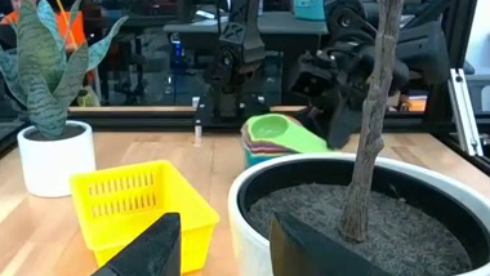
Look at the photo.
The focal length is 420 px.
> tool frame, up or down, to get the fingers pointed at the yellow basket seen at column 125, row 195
Down.
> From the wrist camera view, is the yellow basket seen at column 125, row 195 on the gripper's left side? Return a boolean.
True
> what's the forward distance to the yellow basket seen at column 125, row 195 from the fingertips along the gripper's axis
33.4 cm.
